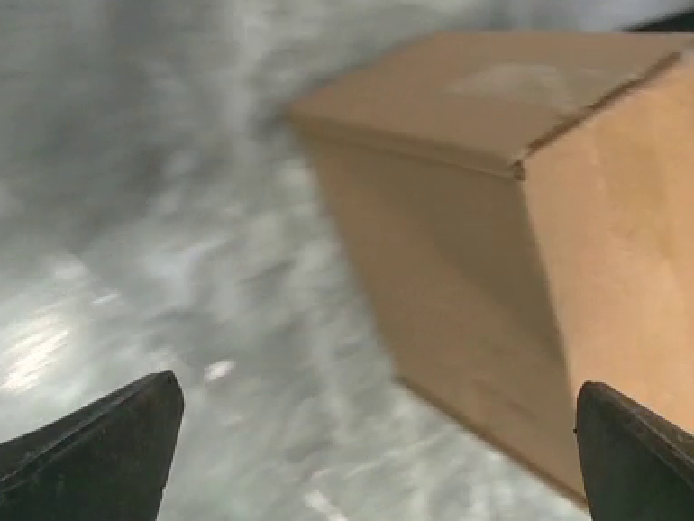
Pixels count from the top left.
Where along the depth axis is the spot at pixel (74, 374), counting from the camera?
(A) 2.5 in
(B) 8.0 in
(C) 4.5 in
B
Where along the depth axis is the spot at pixel (303, 116), counting from the camera?
(A) 16.5 in
(B) 2.0 in
(C) 4.0 in
(D) 8.1 in
D
Where along the depth axis is the spot at pixel (35, 62), counting from the camera?
(A) 7.1 in
(B) 10.1 in
(C) 14.4 in
A
Where along the depth axis is the spot at pixel (294, 172), counting from the camera?
(A) 18.5 in
(B) 8.8 in
B
Where along the depth axis is the spot at pixel (260, 489), counting from the camera?
(A) 4.7 in
(B) 9.7 in
(C) 40.4 in
(D) 19.8 in
B
